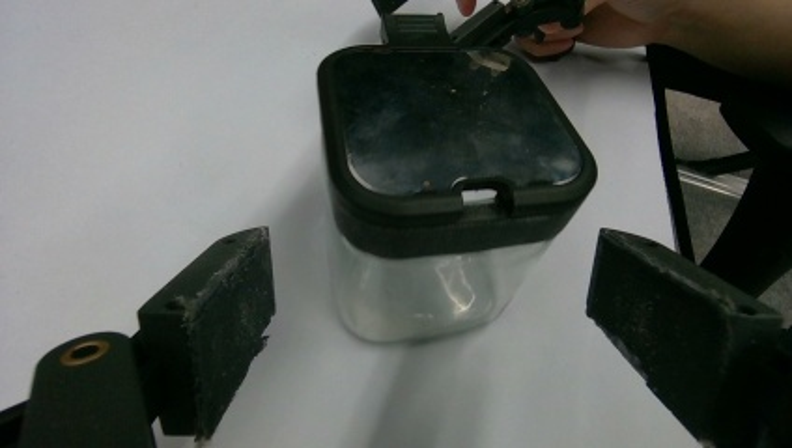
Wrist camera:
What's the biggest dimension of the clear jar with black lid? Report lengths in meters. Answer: around 0.106m
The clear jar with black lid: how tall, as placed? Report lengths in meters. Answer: around 0.087m
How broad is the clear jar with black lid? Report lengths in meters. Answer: around 0.072m
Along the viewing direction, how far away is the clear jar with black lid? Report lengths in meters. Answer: around 0.110m
